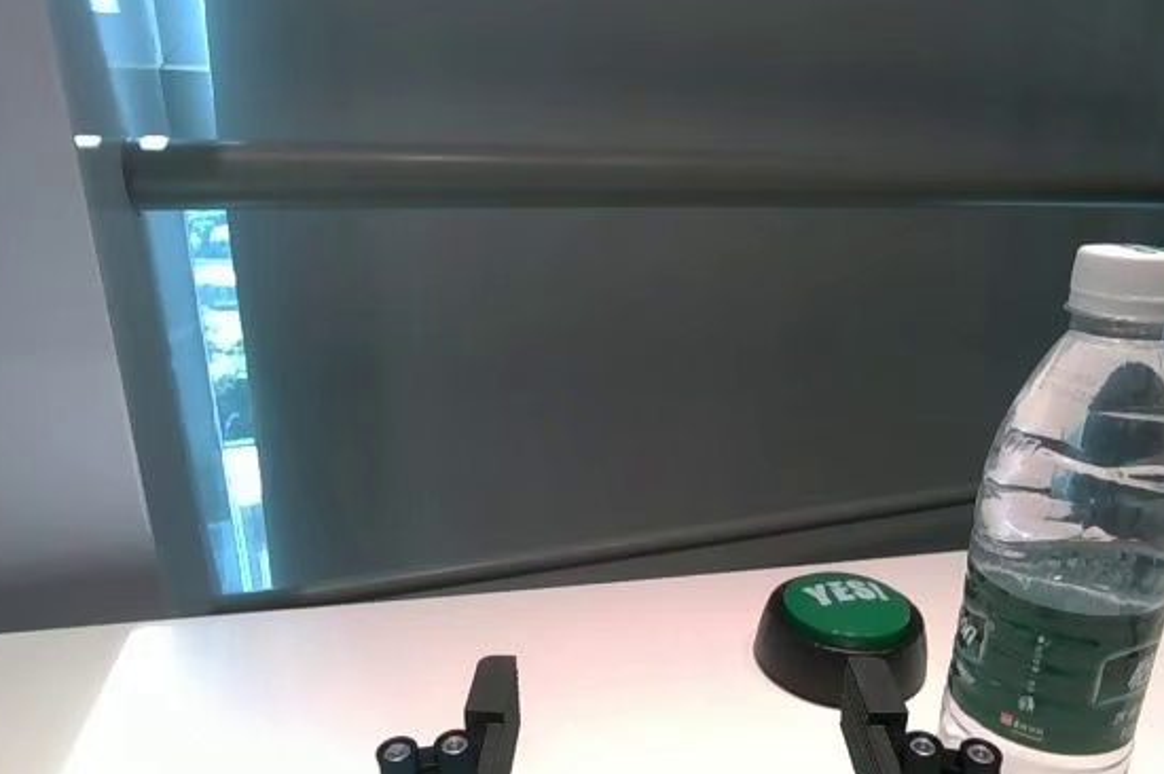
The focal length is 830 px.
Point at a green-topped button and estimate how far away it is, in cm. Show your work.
Position in the image: (826, 620)
Edges: (756, 645), (920, 630)
Size in pixels = √((920 − 756)² + (645 − 630)²) = 165 px
Real size ≈ 8.1 cm
Depth = focal length × real size ÷ size in pixels = 830 × 8.1 ÷ 165 = 40.7 cm
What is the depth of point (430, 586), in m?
0.756
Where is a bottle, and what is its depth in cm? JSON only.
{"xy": [1084, 508], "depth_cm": 24.7}
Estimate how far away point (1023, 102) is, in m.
1.050
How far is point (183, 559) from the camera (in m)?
0.573
